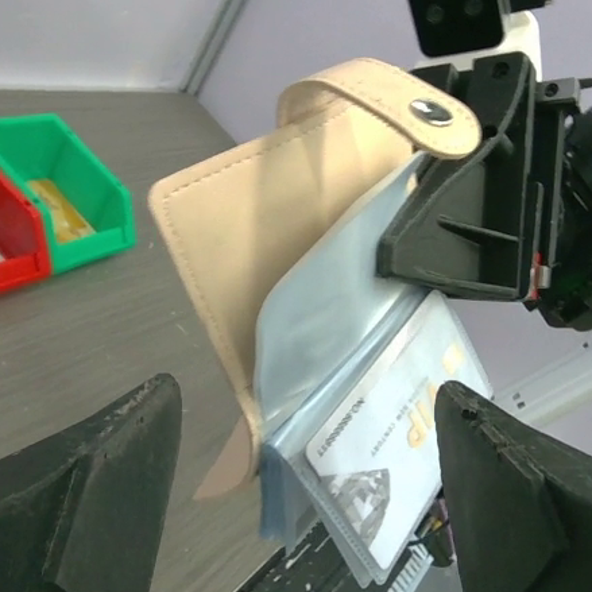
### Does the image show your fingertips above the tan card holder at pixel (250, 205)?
no

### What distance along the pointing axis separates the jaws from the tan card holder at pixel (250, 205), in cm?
3.6 cm

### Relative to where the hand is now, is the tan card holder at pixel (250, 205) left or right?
left

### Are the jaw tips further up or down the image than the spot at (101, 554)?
up

